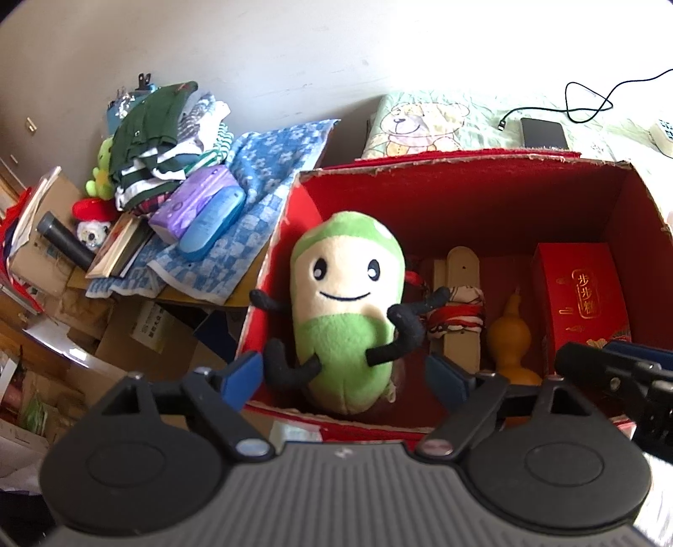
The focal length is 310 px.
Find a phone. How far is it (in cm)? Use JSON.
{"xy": [541, 134], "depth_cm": 37.6}
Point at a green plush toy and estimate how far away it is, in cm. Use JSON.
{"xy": [347, 264], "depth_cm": 18.6}
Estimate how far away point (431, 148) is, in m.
0.428
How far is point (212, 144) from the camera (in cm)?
55.2
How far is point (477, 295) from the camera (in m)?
0.254
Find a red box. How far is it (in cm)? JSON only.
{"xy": [578, 289], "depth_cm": 21.4}
